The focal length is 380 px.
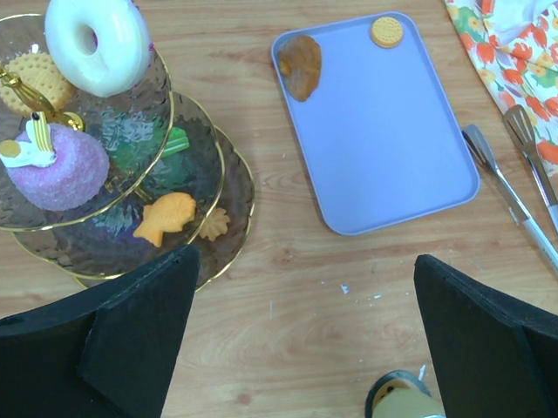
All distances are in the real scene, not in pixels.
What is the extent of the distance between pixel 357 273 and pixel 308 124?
0.690ft

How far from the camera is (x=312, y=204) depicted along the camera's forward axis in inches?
19.26

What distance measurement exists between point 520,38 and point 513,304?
0.598 metres

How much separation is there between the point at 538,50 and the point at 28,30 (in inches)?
24.60

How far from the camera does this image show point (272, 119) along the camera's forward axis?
1.705 feet

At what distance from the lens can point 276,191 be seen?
494mm

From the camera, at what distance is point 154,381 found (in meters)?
0.112

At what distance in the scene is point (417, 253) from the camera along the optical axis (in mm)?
472

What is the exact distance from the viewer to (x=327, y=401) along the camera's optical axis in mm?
429

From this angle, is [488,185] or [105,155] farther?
[488,185]

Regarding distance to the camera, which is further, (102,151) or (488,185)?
(488,185)

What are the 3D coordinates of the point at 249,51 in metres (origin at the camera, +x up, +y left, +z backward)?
(0.226, 0.041, -0.546)

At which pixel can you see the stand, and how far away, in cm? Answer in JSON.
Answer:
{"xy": [193, 131], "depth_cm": 37.9}

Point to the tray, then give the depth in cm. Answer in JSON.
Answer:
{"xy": [393, 131], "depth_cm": 51.2}

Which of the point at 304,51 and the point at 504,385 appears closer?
the point at 504,385

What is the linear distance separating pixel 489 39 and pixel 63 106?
57.1 cm

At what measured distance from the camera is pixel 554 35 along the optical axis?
0.538 metres

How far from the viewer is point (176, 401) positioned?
431 mm

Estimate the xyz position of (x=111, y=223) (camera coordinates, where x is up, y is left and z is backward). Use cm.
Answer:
(-1.4, 15.7, -36.5)
